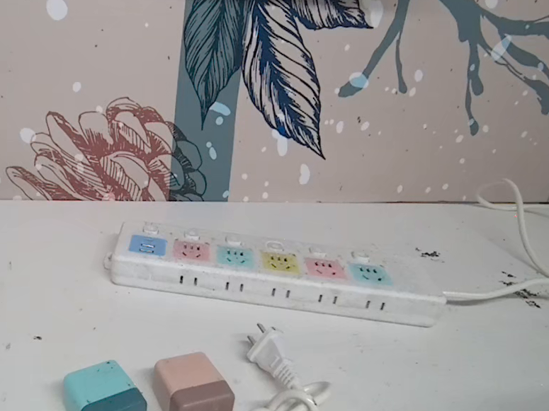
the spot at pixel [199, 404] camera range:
29.0 cm
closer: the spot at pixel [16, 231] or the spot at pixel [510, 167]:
the spot at pixel [16, 231]
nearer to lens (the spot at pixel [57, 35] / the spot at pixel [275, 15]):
the spot at pixel [57, 35]
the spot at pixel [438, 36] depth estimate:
75.2 cm
